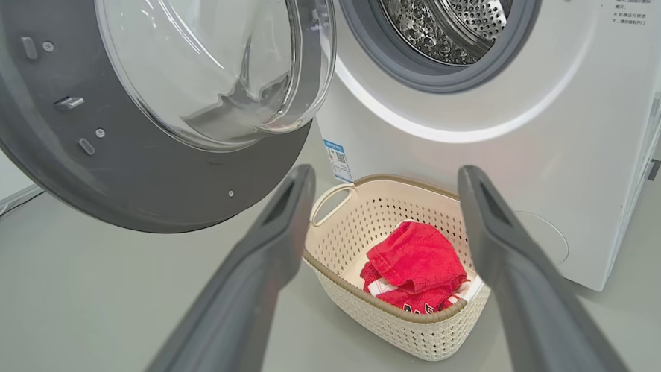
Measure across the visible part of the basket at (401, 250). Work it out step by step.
Real span ≈ 23.6 cm
Edges: (361, 324), (436, 189)
Span in the image = √((436 - 361)² + (324 - 189)²) = 154 px
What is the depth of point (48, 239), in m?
0.91
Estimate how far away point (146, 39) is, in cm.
31.1
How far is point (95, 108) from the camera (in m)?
0.28
